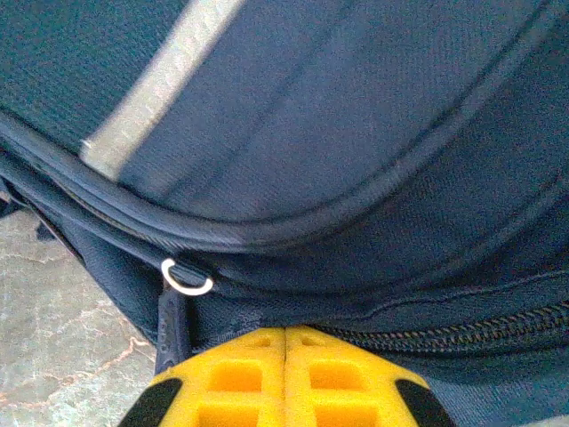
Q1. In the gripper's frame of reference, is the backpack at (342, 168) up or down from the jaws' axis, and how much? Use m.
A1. 0.045 up

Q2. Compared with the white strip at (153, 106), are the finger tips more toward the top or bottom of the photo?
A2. bottom

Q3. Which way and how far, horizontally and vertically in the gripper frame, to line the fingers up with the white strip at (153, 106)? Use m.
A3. 0.031 left / 0.059 up

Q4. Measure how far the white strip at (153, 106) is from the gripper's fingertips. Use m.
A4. 0.068

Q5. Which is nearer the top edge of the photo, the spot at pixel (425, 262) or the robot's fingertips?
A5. the spot at pixel (425, 262)

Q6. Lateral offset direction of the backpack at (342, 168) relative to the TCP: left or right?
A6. right

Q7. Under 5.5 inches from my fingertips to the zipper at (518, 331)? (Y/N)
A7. Y

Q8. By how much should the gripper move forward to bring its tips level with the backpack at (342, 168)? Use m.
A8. 0.011

